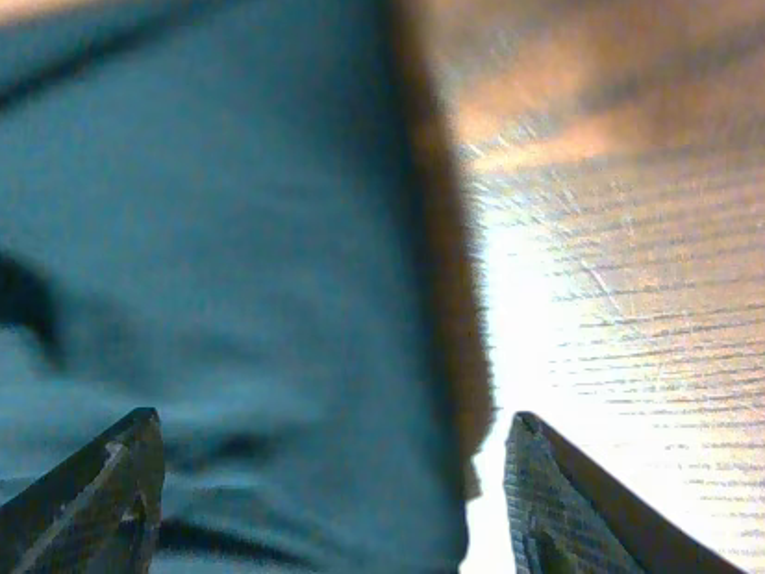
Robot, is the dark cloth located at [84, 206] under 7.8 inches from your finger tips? yes
